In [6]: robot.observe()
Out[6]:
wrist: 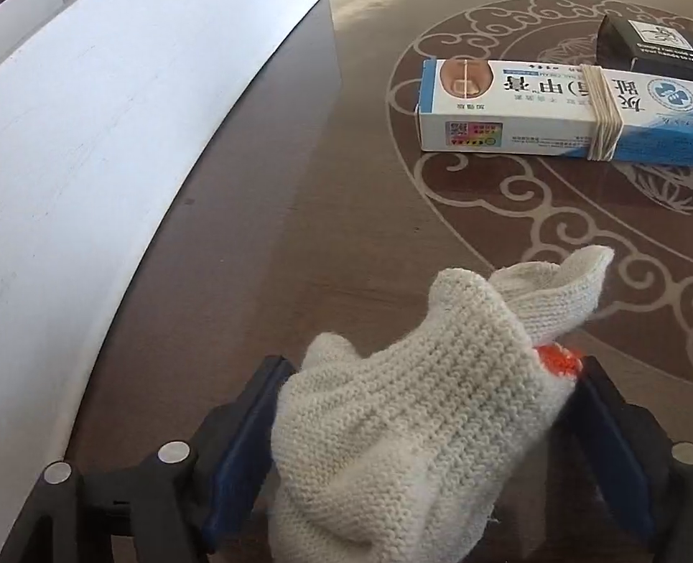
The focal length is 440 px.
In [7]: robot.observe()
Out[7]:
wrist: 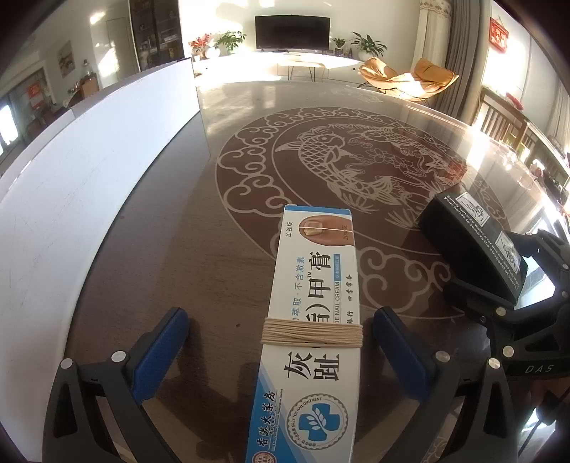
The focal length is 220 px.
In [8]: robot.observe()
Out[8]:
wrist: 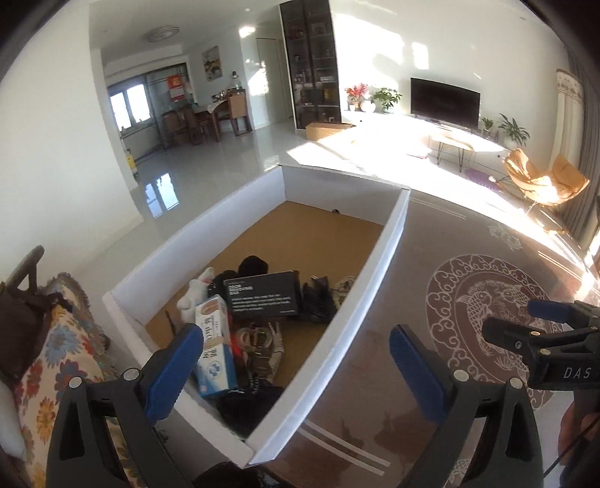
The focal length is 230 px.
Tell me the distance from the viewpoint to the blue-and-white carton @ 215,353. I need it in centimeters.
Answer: 25
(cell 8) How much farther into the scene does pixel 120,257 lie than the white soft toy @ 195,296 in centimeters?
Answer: 115
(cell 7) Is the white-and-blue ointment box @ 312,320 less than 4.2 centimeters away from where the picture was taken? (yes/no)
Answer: no
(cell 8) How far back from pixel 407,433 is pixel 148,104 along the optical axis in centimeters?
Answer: 322
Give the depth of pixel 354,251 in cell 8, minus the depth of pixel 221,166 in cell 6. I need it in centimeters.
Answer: 25
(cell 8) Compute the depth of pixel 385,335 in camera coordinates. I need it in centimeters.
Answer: 30
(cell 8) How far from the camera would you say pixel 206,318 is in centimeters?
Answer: 29
